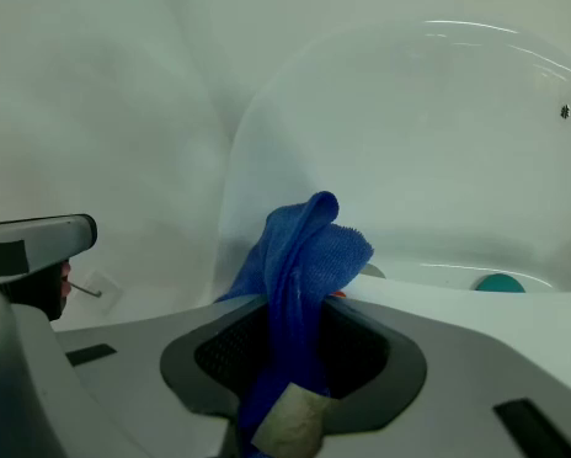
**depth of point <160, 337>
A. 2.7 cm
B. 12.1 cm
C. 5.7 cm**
C. 5.7 cm

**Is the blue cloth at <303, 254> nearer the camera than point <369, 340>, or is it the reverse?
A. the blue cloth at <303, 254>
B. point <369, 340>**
B. point <369, 340>

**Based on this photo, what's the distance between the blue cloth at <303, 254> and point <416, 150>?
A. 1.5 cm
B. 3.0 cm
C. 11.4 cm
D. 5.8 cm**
C. 11.4 cm

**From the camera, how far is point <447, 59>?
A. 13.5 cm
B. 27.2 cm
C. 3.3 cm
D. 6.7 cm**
D. 6.7 cm

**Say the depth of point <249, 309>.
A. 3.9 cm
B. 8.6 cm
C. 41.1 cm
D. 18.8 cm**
B. 8.6 cm

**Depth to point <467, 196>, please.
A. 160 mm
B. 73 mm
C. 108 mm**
C. 108 mm

